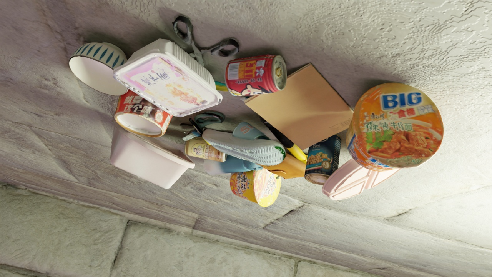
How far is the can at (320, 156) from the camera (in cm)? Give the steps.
Opposite edges: (328, 137), (322, 184)
Physical size ≈ 11.2 cm
Size in the image = sqrt((328 - 322)^2 + (184 - 137)^2) = 47 px
Focal length ≈ 350 px
Distance = focal length * physical size / size in the image = 350 * 11.2 / 47 = 83.4 cm
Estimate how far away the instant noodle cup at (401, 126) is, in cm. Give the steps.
Opposite edges: (347, 132), (443, 131)
Physical size ≈ 17.4 cm
Size in the image = sqrt((443 - 347)^2 + (132 - 131)^2) = 96 px
Distance = focal length * physical size / size in the image = 350 * 17.4 / 96 = 63.4 cm
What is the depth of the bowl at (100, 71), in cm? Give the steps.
Opposite edges: (69, 60), (126, 60)
Physical size ≈ 11.3 cm
Size in the image = 126 - 69 = 57 px
Distance = focal length * physical size / size in the image = 350 * 11.3 / 57 = 69.4 cm
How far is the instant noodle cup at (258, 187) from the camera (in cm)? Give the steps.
Opposite edges: (229, 184), (281, 184)
Physical size ≈ 15.7 cm
Size in the image = 281 - 229 = 52 px
Distance = focal length * physical size / size in the image = 350 * 15.7 / 52 = 105.7 cm
